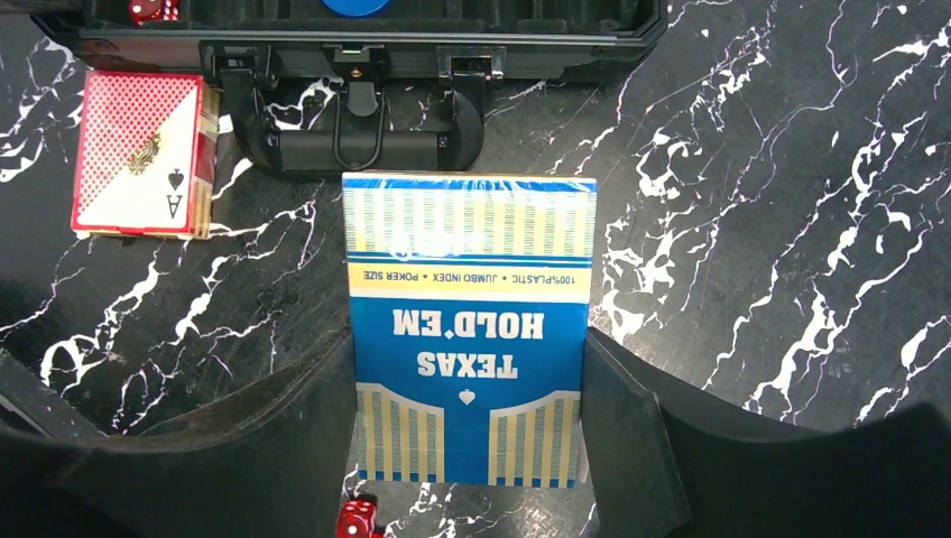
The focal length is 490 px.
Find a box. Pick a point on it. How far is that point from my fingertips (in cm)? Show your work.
Where the fingertips would meet: pixel (470, 336), depth ≈ 14.9 cm
Box: pixel (149, 112), depth ≈ 26.6 cm
Ahead = object depth - fingertip depth = 26.6 - 14.9 = 11.7 cm
Right of the fingertips ≈ -17.9 cm
Down from the fingertips ≈ -10.8 cm
Distance = √(ahead² + right² + down²) = √(11.7² + (-17.9)² + (-10.8)²) = 24.0 cm
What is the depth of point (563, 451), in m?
0.137
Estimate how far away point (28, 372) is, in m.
0.280
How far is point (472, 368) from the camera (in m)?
0.133
